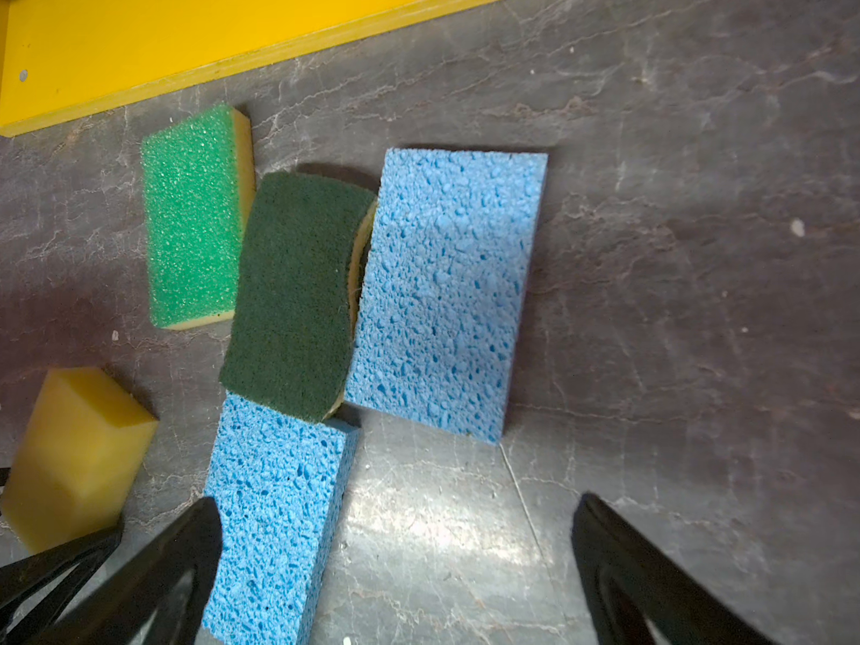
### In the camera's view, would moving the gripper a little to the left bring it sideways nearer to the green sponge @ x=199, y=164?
yes

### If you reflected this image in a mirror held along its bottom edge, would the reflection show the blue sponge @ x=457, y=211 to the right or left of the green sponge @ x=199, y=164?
right

